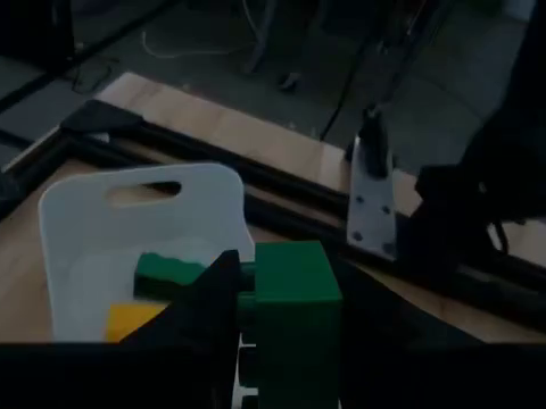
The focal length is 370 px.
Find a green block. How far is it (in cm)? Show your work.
Location: (296, 285)
Opposite edges: (257, 325), (339, 325)
Apparent size = 339 − 257 = 82 px
True size ≈ 1.7 cm
Depth = focal length × true size ÷ apparent size = 370 × 1.7 ÷ 82 = 7.7 cm
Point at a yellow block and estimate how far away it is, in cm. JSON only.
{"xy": [129, 316], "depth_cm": 22.9}
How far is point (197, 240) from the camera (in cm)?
30.4
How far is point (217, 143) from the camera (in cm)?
42.8
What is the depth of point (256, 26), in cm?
257.1
